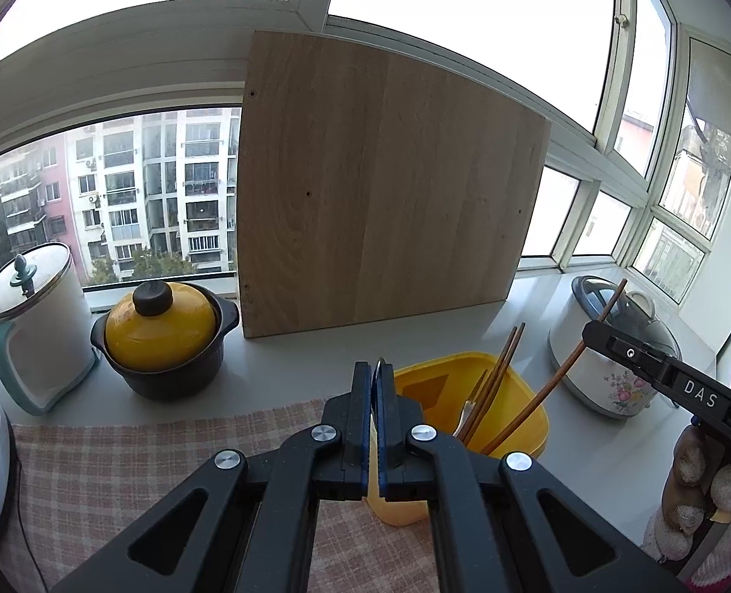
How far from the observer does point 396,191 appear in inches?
16.08

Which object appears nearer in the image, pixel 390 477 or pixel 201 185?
pixel 390 477

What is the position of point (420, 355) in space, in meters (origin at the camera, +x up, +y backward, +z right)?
(-0.090, -0.460, 0.084)

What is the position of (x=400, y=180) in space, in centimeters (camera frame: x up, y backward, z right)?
(16.0, -40.3, 4.8)

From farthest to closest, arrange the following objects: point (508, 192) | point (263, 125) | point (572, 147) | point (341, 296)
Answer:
point (572, 147), point (508, 192), point (341, 296), point (263, 125)

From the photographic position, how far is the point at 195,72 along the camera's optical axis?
245 mm

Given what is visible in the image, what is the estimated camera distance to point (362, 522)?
241 mm

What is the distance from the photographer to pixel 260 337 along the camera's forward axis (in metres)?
0.43

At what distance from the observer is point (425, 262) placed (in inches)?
19.47

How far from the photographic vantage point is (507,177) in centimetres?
48.0

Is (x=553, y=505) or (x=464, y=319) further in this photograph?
(x=464, y=319)

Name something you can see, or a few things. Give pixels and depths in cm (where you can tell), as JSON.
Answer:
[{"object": "fork", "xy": [466, 412], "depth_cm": 26.5}, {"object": "yellow utensil holder", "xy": [515, 393], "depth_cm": 24.7}, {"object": "checked cloth", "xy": [121, 468]}, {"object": "metal spoon", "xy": [378, 366]}, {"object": "chopstick", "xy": [560, 373], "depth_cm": 17.8}, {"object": "flowered rice cooker", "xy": [589, 380], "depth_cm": 37.4}]

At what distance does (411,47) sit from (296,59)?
21.6cm

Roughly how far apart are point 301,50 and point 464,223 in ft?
1.20

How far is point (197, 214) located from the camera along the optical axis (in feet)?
1.40

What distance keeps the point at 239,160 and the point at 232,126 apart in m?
0.12

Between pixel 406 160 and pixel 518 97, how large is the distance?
357 mm

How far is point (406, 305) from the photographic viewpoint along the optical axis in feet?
1.72
